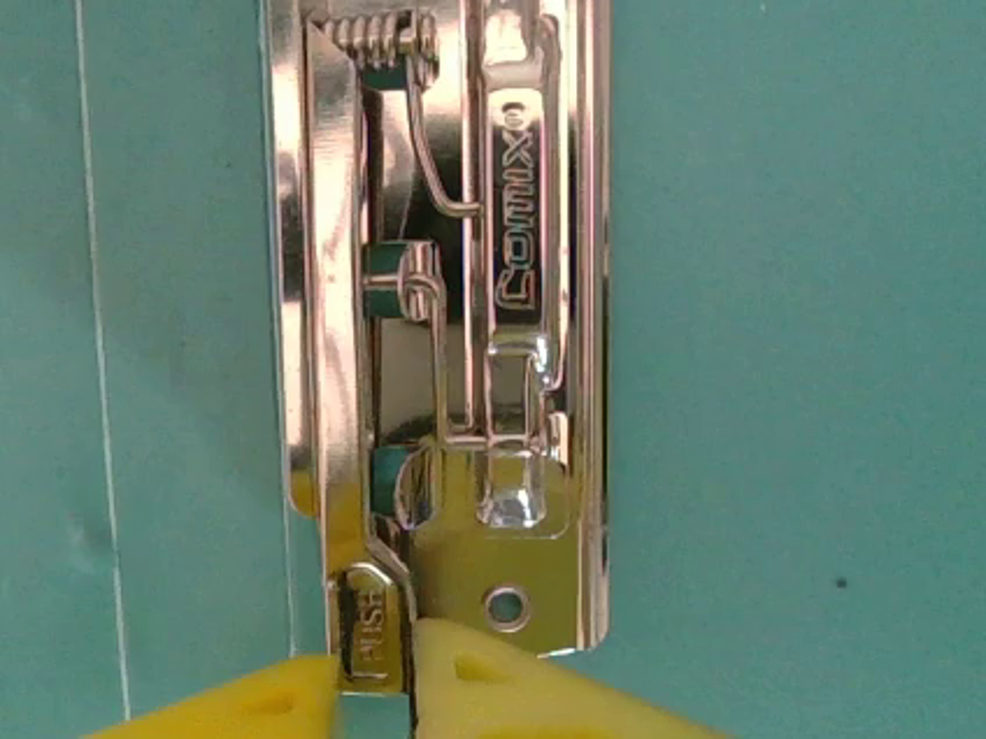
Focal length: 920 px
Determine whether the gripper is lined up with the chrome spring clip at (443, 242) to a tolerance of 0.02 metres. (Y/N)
N
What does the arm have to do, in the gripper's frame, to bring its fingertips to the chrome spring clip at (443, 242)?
right by 0.007 metres / up by 0.041 metres / forward by 0.016 metres
